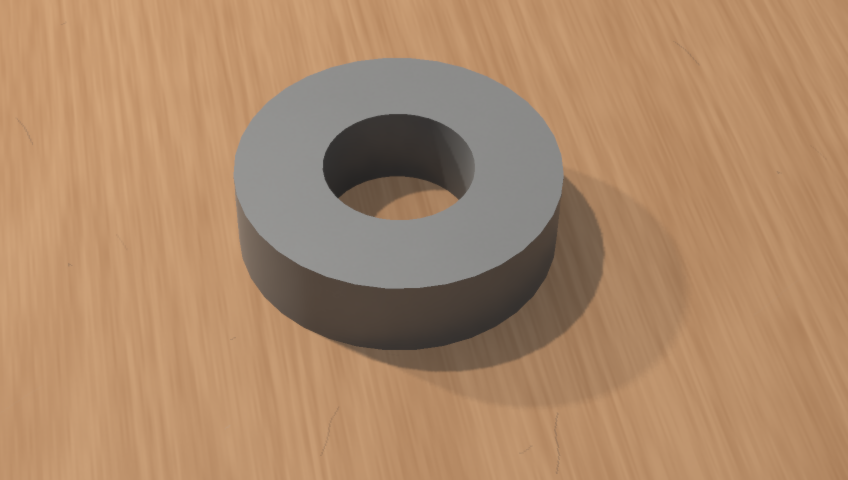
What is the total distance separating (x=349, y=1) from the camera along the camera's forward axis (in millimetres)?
412

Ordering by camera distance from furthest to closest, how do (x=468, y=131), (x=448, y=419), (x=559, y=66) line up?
1. (x=559, y=66)
2. (x=468, y=131)
3. (x=448, y=419)

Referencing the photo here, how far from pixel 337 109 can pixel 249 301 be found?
0.047 meters

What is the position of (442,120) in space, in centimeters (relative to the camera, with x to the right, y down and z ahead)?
(0.4, -2.6, 35.4)

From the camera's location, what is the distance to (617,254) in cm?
35.4

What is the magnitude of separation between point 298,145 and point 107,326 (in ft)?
0.180

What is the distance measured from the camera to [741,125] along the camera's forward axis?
38.3 cm

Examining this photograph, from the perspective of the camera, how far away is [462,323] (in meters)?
0.333

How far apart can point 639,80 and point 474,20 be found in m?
0.045

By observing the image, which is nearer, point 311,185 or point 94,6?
point 311,185

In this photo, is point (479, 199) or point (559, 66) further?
point (559, 66)

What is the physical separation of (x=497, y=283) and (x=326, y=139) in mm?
51

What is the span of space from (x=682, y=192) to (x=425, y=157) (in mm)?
58

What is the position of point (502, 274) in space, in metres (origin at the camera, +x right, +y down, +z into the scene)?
(0.016, 0.007, 0.329)

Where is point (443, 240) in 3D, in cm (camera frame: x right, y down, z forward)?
(0.4, 0.0, 33.0)

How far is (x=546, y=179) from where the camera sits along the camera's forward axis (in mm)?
343

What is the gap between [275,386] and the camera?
32.8cm

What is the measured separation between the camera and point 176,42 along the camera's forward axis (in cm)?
40.0

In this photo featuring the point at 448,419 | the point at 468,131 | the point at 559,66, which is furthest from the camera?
the point at 559,66

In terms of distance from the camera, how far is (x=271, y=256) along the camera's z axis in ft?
1.085

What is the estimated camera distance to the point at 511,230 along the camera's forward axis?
0.332 m

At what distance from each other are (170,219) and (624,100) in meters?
0.111

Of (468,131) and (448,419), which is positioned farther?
(468,131)
